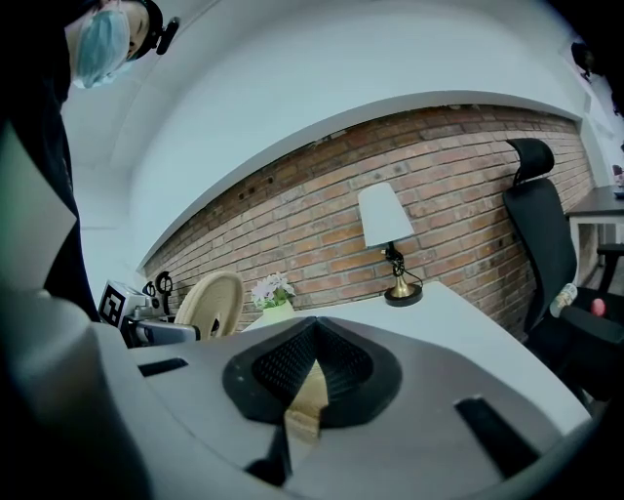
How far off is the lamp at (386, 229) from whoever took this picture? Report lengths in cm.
40.0

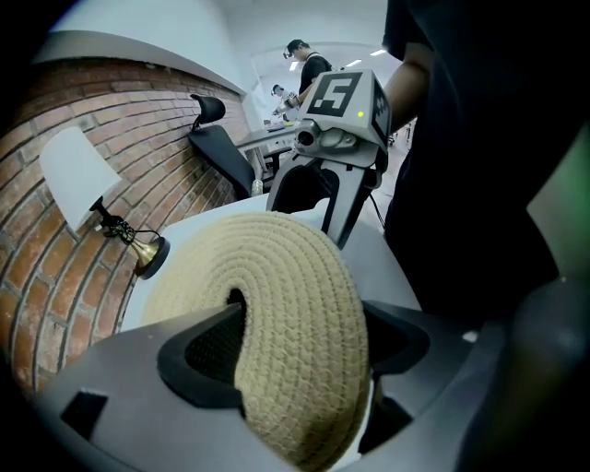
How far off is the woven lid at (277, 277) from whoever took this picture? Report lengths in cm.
10.8

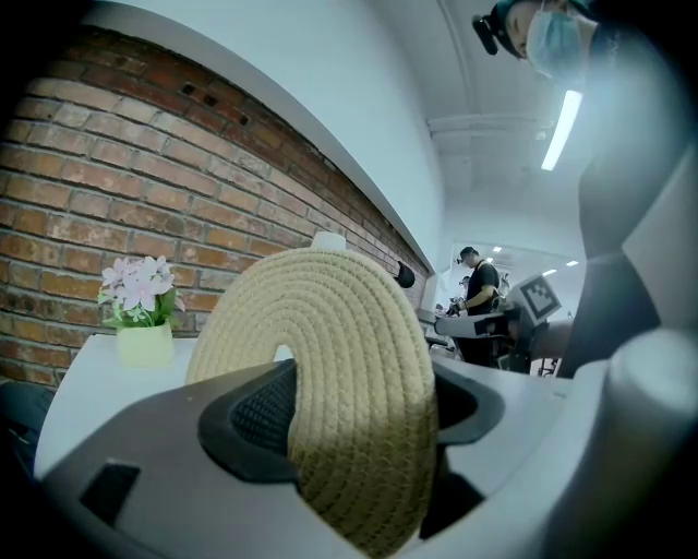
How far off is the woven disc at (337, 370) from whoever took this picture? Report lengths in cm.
7.5

